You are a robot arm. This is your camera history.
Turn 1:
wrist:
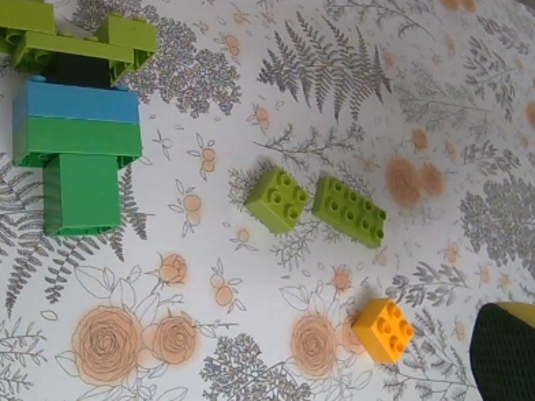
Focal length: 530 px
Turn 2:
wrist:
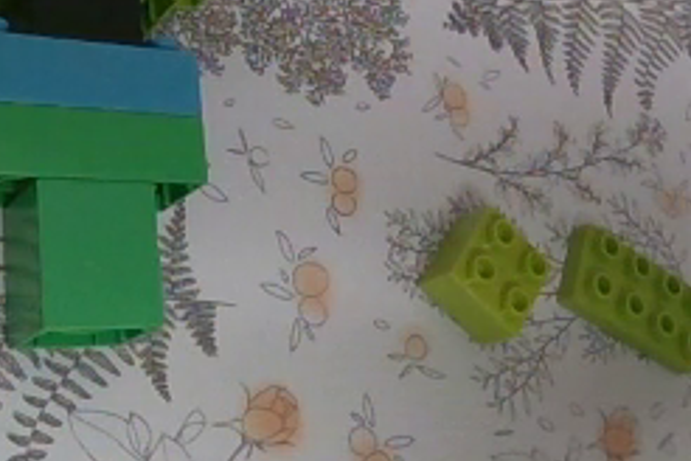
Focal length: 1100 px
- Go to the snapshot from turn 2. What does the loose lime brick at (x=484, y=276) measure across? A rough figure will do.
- 36 mm
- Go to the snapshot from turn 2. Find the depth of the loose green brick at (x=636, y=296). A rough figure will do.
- 395 mm
